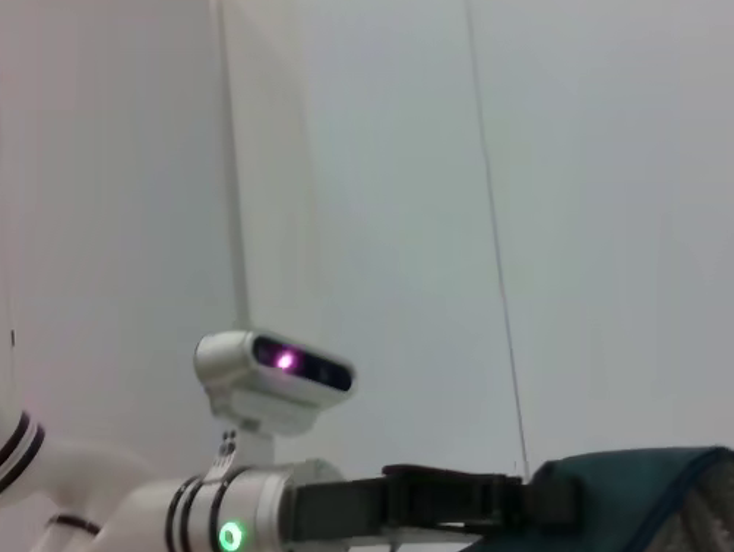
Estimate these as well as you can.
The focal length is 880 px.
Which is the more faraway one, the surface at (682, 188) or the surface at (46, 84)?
surface at (46, 84)
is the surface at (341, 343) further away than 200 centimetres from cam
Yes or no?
no
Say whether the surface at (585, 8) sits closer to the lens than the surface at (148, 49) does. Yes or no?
yes
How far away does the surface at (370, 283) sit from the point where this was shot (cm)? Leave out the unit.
101.9
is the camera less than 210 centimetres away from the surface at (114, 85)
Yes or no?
yes
